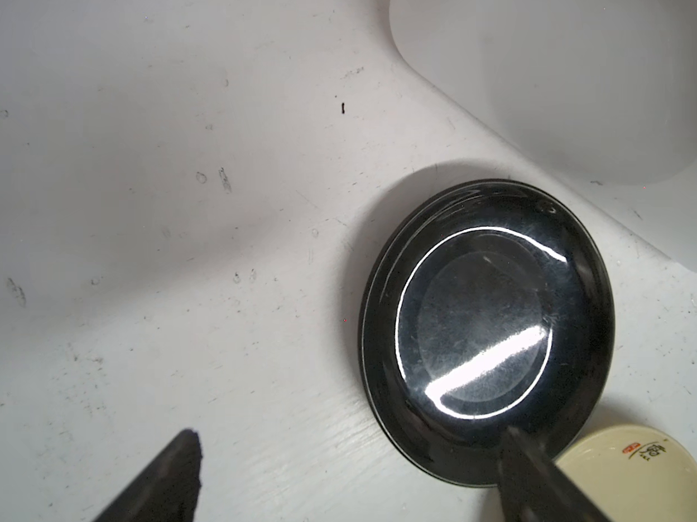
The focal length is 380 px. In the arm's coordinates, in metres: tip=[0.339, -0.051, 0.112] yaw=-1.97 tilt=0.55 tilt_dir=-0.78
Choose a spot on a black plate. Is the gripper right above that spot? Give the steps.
Black plate: pixel (486, 324)
Spot straight below the gripper: (301, 348)
Gap right in the picture ≈ 0.103 m
Gap up in the picture ≈ 0.006 m
Picture right, in the arm's axes = (cos(yaw), sin(yaw)) = (cos(-1.97), sin(-1.97)) = (-0.389, -0.921)
Picture up, in the arm's axes = (-sin(yaw), cos(yaw)) = (0.921, -0.389)
Move = gap right · picture right + gap up · picture up = 0.103 · (-0.389, -0.921) + 0.006 · (0.921, -0.389) = (-0.035, -0.097) m
Goal = tip + move = (0.339, -0.051) + (-0.035, -0.097) = (0.304, -0.148) m
Distance to move = √((-0.035)² + (-0.097)²) = 0.103 m
Lined up (within 0.02 m)? 0.103 ≥ 0.02, so no
